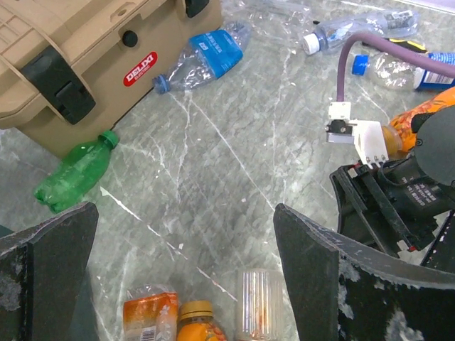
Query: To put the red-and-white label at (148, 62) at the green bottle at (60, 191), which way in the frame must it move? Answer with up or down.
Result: Down.
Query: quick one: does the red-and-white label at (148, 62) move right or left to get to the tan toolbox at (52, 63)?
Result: Left.
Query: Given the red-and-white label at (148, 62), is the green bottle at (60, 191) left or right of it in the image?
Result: Left.
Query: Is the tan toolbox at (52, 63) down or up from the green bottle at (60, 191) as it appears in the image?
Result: Up.
